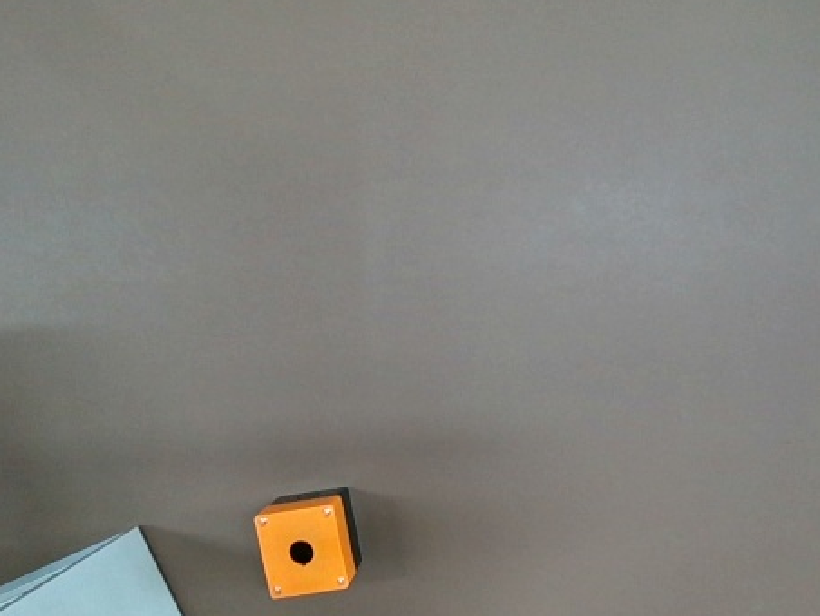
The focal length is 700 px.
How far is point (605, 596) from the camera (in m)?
0.675
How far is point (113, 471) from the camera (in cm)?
67.1
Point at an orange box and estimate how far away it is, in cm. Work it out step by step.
Pixel: (310, 544)
Endpoints: (300, 495), (318, 592)
Apparent span = √((318 − 300)² + (592 − 495)²) = 99 px
Physical span ≈ 8.6 cm
Distance = focal length × physical span ÷ apparent span = 700 × 8.6 ÷ 99 = 60.8 cm
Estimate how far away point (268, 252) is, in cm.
64.3
